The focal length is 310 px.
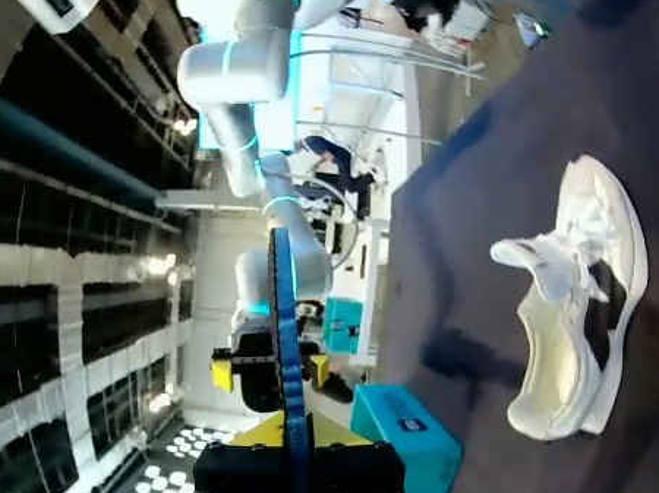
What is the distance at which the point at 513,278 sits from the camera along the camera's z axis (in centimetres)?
42.2

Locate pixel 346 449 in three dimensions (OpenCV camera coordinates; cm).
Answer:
(0.6, 5.6, 7.3)

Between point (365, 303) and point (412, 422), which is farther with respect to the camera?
point (365, 303)

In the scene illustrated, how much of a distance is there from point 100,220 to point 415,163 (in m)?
5.043

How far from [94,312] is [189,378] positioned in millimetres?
3514

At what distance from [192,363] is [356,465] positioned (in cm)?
821.8

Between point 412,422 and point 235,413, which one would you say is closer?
point 412,422

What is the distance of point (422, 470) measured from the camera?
416 millimetres

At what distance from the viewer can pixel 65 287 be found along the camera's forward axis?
3.371 metres

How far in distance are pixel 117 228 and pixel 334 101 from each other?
4494 mm

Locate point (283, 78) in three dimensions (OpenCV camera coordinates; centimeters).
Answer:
(-6.7, -27.9, 45.1)

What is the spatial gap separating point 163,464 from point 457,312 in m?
7.791

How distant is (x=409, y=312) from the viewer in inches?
33.46

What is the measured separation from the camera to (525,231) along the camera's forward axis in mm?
405

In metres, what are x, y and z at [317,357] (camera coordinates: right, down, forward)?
(-0.012, 0.118, 0.316)

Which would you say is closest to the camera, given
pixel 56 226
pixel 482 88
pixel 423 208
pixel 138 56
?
pixel 423 208

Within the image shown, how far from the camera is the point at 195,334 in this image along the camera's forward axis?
7012mm

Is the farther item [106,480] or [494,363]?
[106,480]

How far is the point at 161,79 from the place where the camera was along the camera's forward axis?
498.6 cm

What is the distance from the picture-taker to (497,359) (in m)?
0.423

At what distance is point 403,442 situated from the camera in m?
0.456

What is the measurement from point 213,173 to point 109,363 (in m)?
4.958

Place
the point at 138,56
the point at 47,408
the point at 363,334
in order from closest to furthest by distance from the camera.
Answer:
the point at 363,334 → the point at 47,408 → the point at 138,56
